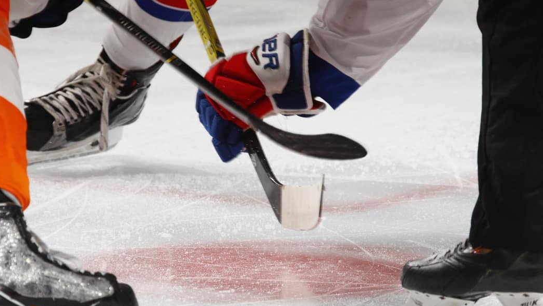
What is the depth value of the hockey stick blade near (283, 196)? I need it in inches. That's 77.4 in.
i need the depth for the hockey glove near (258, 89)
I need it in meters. Roughly 2.209 m.
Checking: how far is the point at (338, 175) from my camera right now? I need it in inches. Maybe 100.5 in.
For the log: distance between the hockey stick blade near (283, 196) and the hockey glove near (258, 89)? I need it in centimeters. My estimate is 31.6 cm.
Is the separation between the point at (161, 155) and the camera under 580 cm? yes
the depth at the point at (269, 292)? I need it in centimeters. The point at (269, 292) sits about 194.6 cm away.
